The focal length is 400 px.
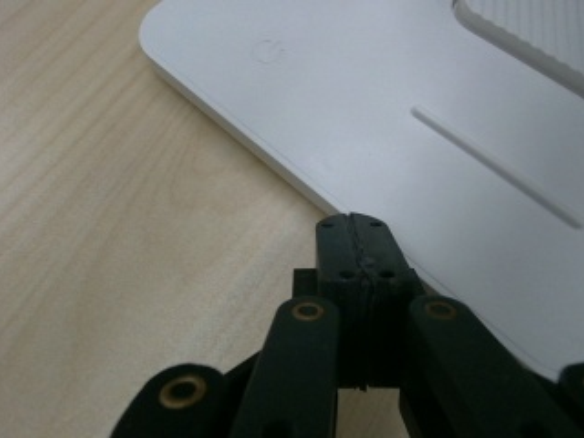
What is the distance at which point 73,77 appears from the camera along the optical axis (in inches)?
5.61

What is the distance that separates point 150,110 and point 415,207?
0.095 meters

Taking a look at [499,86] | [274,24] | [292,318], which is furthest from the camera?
[274,24]

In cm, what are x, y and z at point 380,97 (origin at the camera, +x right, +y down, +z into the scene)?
(2.3, -3.1, 10.0)

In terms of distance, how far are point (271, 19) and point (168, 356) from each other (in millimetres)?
104

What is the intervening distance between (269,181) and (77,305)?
0.208 ft

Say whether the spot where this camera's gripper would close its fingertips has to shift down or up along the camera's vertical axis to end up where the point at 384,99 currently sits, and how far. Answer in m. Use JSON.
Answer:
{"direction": "up", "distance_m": 0.037}

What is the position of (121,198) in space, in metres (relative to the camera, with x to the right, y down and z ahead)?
(-0.051, -0.006, 0.123)

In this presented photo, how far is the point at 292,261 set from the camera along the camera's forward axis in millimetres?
112

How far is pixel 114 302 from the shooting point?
11.0 centimetres

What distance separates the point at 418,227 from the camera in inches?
3.48

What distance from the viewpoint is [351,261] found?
0.076 meters

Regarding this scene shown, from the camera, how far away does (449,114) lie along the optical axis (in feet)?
0.321

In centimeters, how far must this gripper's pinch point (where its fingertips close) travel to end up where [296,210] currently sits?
2.0

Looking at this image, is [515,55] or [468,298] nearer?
[468,298]

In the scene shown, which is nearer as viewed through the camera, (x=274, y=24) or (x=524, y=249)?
(x=524, y=249)

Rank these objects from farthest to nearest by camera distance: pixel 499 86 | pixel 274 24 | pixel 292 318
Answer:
pixel 274 24
pixel 499 86
pixel 292 318

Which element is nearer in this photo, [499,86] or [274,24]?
[499,86]

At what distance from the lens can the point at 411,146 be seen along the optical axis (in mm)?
95

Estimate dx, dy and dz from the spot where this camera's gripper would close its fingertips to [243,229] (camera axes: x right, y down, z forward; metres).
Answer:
(-0.031, -0.004, 0.006)

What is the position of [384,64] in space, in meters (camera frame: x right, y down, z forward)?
(0.025, -0.041, 0.104)

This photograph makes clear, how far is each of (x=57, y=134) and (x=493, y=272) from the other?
0.136 m

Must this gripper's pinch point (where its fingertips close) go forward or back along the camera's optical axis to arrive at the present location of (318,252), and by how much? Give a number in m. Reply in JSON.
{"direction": "back", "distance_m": 0.032}

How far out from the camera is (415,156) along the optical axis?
94 mm

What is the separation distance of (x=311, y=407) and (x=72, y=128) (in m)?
0.124

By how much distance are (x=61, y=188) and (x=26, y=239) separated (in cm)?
1.8

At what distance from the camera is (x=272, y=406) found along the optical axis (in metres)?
0.051
